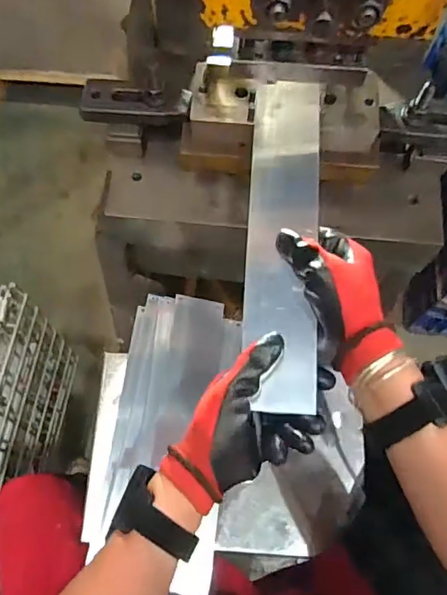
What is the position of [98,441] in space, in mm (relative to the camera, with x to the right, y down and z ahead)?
(-150, 173, 597)

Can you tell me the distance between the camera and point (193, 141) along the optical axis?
1.820ft

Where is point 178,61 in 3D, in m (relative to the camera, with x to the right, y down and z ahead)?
(-0.055, -0.277, 0.626)

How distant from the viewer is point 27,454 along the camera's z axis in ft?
2.81

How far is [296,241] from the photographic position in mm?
445

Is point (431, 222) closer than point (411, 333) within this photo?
Yes

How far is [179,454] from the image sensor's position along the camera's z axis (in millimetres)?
384

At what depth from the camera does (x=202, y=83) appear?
1.816 ft

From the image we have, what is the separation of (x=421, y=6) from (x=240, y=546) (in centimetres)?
52.1

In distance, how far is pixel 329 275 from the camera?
1.375 ft

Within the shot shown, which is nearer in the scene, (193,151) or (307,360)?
(307,360)

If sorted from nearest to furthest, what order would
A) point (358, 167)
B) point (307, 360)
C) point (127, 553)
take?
point (127, 553) < point (307, 360) < point (358, 167)

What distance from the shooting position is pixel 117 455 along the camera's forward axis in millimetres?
578

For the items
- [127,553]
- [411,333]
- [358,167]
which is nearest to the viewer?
[127,553]

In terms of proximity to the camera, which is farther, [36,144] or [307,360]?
[36,144]

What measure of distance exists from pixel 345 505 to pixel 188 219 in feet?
1.22

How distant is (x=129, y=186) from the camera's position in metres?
0.57

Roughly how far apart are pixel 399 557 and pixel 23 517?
436 mm

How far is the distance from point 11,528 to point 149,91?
539mm

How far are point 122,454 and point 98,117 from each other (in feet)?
1.23

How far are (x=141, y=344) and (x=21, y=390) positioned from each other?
0.30m

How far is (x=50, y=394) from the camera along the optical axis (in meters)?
0.93

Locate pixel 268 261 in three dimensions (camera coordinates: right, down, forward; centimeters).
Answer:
(3.9, -3.1, 46.6)
